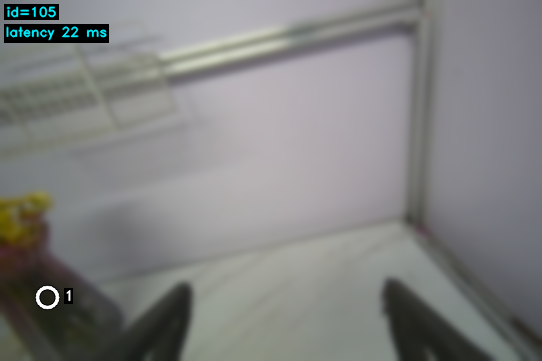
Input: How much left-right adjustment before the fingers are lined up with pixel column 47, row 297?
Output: left by 13.2 in
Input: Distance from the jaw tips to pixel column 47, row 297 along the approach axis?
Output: about 4.6 in
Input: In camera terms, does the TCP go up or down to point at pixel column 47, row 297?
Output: down
